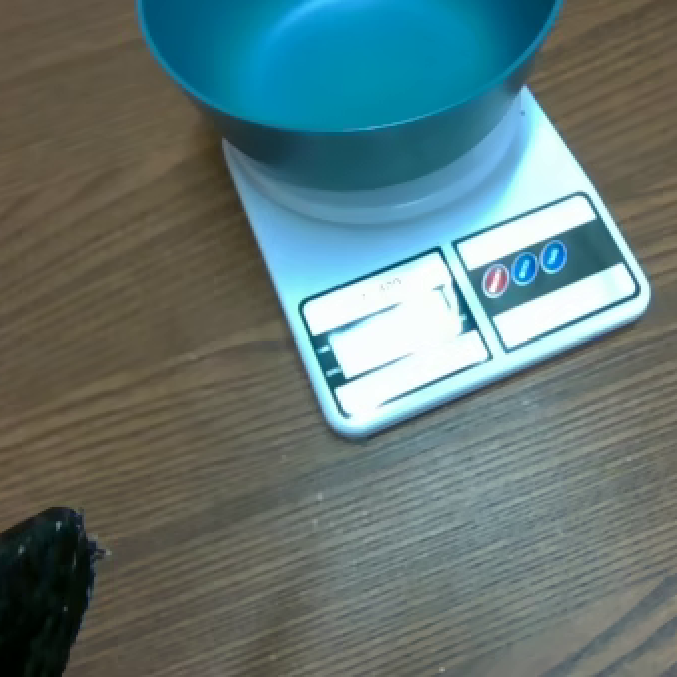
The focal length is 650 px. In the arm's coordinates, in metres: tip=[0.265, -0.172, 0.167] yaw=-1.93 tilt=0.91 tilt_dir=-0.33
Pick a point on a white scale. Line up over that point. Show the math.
White scale: at (453, 273)
Spot straight below the gripper: (418, 603)
Error right in the image: about 0.015 m
Error up in the image: about 0.133 m
Image right, in the arm's axes = (cos(yaw), sin(yaw)) = (cos(-1.93), sin(-1.93)) = (-0.352, -0.936)
Image up, in the arm's axes = (-sin(yaw), cos(yaw)) = (0.936, -0.352)
Move = error right * image right + error up * image up = 0.015 * (-0.352, -0.936) + 0.133 * (0.936, -0.352) = (0.119, -0.061) m
Target = tip + move = (0.265, -0.172) + (0.119, -0.061) = (0.384, -0.233) m
Length of the move = sqrt(0.119^2 + (-0.061)^2) = 0.134 m
Lined up to begin with (within 0.02 m)? 0.134 >= 0.02, so no
